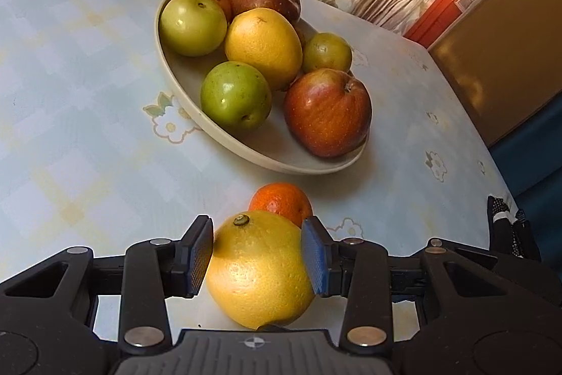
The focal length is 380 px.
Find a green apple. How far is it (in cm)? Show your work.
Location: (191, 20)
Opposite edges: (159, 17), (225, 33)
Span in the image = √((225 − 159)² + (33 − 17)²) = 68 px
Physical span ≈ 4.7 cm
Distance from the camera = focal length × physical span ÷ span in the image = 380 × 4.7 ÷ 68 = 26.3 cm
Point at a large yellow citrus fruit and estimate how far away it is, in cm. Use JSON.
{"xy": [258, 280], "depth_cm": 14.3}
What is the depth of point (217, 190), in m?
0.230
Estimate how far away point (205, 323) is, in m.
0.176
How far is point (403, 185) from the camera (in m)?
0.341
